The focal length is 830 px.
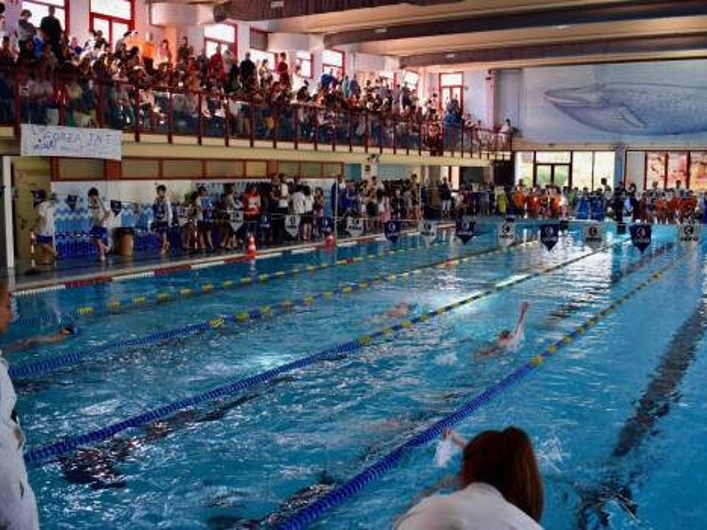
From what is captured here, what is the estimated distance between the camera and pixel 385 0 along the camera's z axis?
18.6m

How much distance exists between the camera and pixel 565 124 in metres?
33.8

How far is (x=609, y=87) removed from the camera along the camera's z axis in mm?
32478

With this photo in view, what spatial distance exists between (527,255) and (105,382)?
40.7 ft

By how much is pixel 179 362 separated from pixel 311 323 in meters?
2.30

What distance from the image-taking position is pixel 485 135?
106 feet

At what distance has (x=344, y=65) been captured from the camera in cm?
2990

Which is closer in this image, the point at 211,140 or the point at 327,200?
the point at 211,140

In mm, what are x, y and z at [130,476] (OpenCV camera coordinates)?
(-1463, 1388, 5423)

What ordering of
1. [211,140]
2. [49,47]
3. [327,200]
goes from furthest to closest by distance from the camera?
[327,200]
[211,140]
[49,47]

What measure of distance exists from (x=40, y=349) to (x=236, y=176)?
42.3 ft

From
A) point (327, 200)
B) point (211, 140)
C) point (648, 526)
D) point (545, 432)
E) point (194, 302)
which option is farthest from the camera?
point (327, 200)

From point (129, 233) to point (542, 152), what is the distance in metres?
23.1

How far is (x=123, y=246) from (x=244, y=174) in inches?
227

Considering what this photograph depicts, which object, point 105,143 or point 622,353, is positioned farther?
point 105,143

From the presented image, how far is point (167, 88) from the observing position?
16.1 meters

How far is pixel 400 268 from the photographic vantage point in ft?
50.7

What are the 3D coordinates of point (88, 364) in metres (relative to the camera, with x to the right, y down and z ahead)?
(-2.65, 0.99, 8.24)

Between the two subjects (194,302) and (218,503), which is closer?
(218,503)

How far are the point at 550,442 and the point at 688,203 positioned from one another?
22.3 metres

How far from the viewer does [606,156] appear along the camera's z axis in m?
34.5

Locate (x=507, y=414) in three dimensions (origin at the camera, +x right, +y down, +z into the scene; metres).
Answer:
(1.27, 1.23, 6.81)

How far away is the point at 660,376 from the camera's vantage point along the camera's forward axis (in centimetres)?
807
